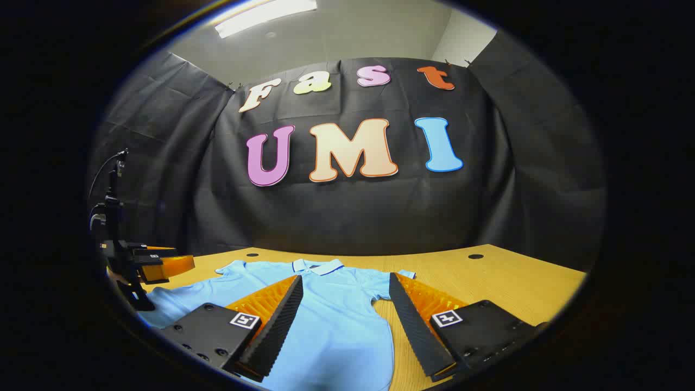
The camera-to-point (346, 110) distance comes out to 754 millimetres.
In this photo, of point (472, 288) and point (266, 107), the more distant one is point (266, 107).
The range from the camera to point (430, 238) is 630 millimetres.
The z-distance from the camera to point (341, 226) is 693 millimetres.
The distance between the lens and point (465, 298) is 227 millimetres.
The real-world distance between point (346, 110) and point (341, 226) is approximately 627 millimetres.
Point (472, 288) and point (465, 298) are 53 millimetres apart.
